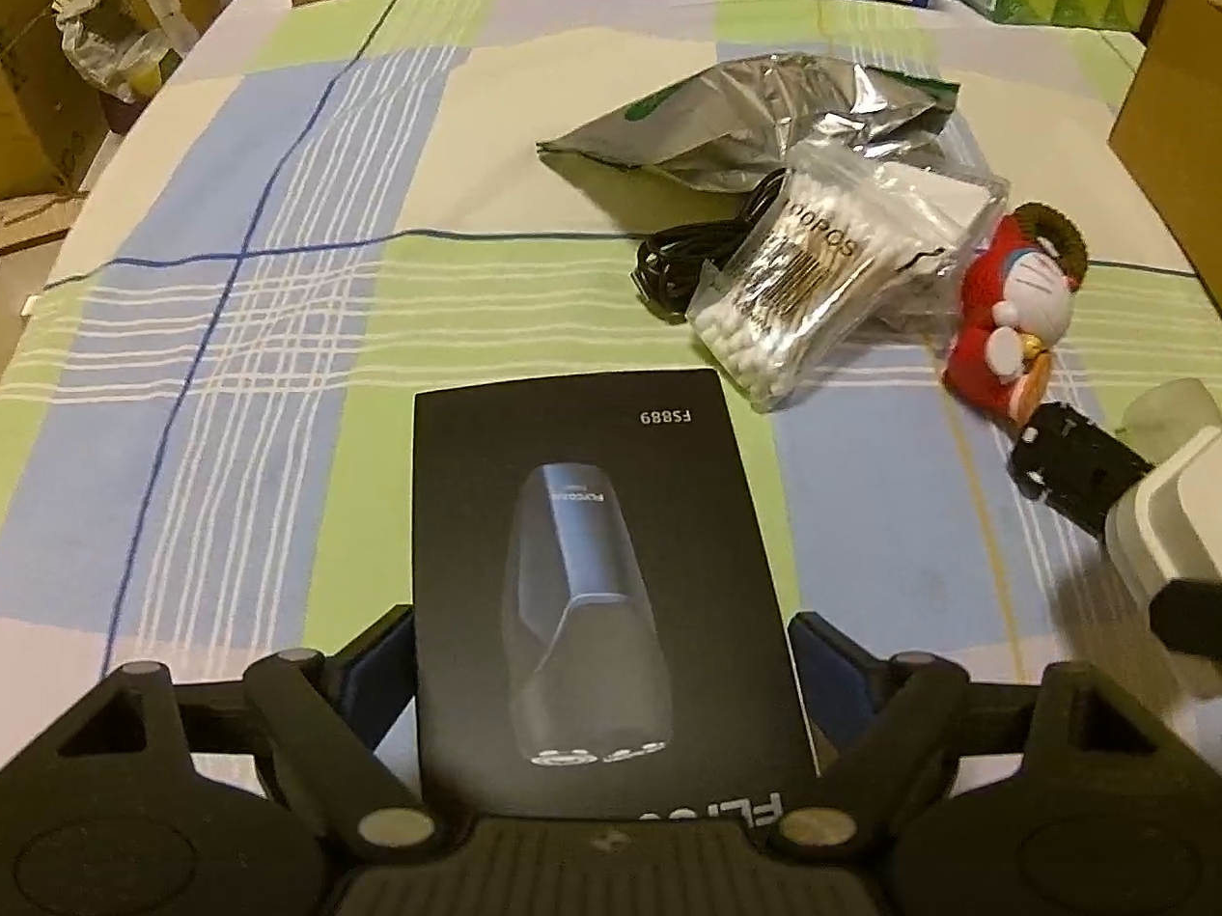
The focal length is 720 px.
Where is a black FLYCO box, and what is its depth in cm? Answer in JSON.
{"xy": [603, 652], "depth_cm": 13.4}
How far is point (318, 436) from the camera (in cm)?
23.4
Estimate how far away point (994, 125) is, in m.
0.344
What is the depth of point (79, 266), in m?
0.280
